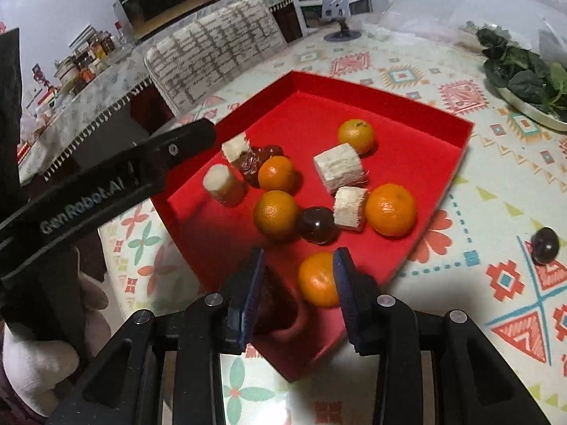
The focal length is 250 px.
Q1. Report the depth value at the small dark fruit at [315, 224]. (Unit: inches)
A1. about 6.5in

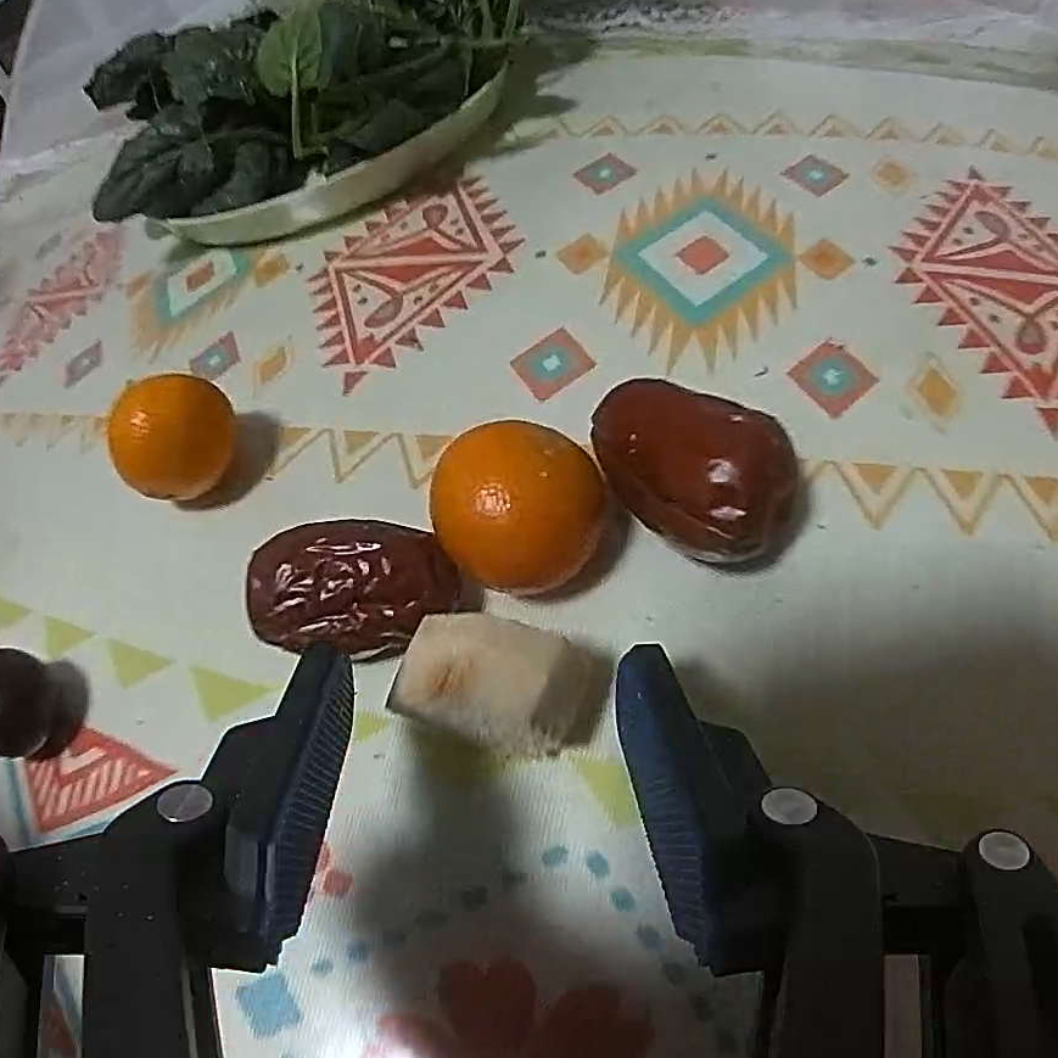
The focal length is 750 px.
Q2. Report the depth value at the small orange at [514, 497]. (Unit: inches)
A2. about 5.2in

